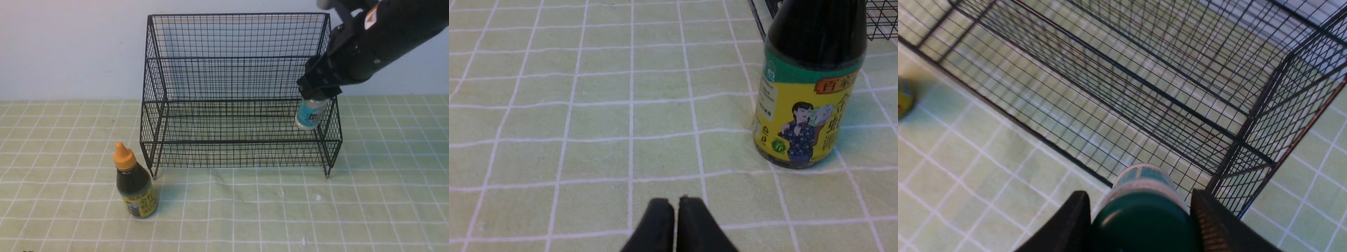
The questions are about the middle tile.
Question: distance camera the yellow label seen at (805, 119)
Options: 12.9 cm | 6.3 cm | 26.6 cm | 3.0 cm
Answer: 26.6 cm

Question: Need to know if the spot at pixel (509, 147) is further from the camera than the spot at pixel (686, 83).
Options: No | Yes
Answer: No

Question: Depth estimate for the spot at pixel (679, 107), please.
Options: 7.7 cm | 16.3 cm | 34.4 cm
Answer: 34.4 cm

Question: Which of the spot at pixel (562, 90) and the spot at pixel (660, 171) is the camera farther from?
Options: the spot at pixel (562, 90) | the spot at pixel (660, 171)
Answer: the spot at pixel (562, 90)

Question: Where along the depth axis is the spot at pixel (872, 62), counting from the camera?
Options: 72.0 cm | 38.3 cm | 135.6 cm
Answer: 38.3 cm

